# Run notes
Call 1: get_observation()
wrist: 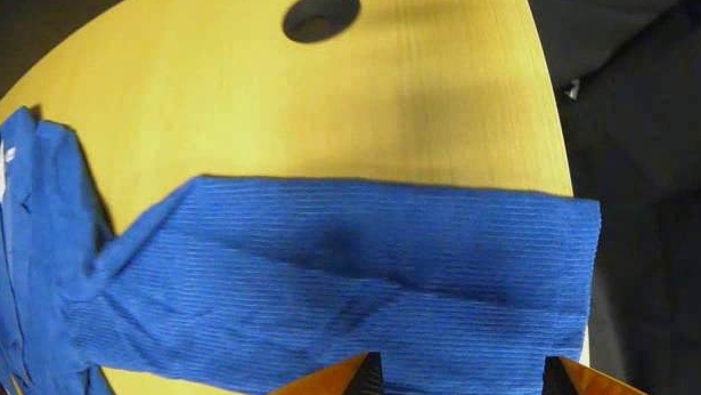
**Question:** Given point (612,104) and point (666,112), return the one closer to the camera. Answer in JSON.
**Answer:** {"answer": "point (666,112)"}

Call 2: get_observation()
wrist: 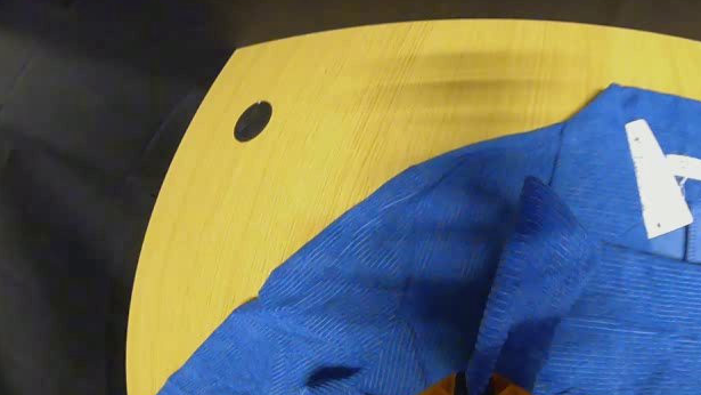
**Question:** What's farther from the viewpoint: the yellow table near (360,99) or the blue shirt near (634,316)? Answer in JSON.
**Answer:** {"answer": "yellow table"}

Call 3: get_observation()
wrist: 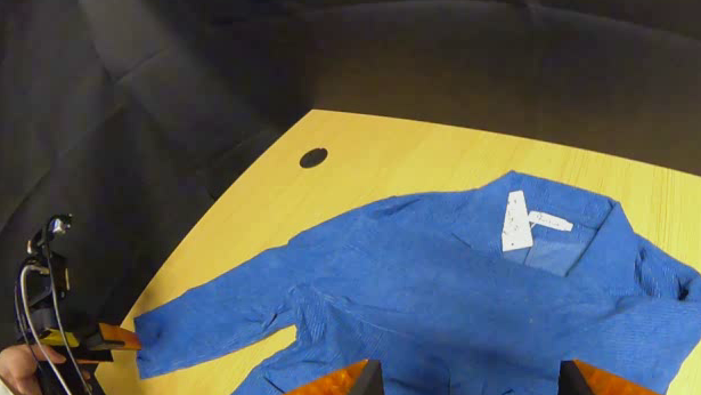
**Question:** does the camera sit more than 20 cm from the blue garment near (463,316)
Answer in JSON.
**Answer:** {"answer": true}

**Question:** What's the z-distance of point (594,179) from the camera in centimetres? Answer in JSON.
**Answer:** {"answer_cm": 40.4}

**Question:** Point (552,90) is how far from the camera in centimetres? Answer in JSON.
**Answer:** {"answer_cm": 39.0}

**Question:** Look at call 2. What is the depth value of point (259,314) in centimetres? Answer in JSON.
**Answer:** {"answer_cm": 28.1}

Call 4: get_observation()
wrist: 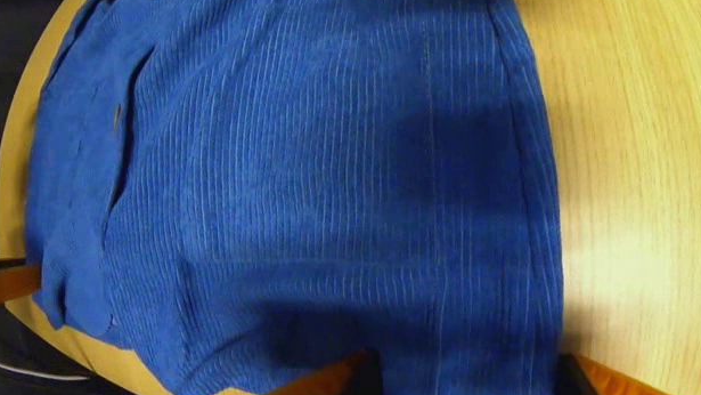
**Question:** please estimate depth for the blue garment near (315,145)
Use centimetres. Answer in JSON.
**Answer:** {"answer_cm": 14.3}

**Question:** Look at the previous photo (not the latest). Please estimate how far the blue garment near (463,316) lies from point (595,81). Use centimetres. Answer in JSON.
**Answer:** {"answer_cm": 34.0}

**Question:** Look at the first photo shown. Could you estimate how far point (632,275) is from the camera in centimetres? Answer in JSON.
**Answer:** {"answer_cm": 43.6}

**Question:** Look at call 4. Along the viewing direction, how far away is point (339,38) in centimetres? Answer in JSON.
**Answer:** {"answer_cm": 14.8}

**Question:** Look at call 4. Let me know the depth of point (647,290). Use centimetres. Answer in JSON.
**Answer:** {"answer_cm": 10.5}

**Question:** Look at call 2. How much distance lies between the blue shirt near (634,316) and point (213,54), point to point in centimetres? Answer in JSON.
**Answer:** {"answer_cm": 59.3}

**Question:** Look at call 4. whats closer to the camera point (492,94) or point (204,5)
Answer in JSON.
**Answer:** {"answer": "point (492,94)"}

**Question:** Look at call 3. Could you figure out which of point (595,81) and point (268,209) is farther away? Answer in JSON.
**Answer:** {"answer": "point (268,209)"}

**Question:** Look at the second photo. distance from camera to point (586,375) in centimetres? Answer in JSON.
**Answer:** {"answer_cm": 15.4}

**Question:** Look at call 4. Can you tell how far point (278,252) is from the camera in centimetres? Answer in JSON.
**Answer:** {"answer_cm": 14.6}

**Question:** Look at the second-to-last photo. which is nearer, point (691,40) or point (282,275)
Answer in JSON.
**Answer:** {"answer": "point (691,40)"}

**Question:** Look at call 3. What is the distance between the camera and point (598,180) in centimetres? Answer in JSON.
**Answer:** {"answer_cm": 39.9}

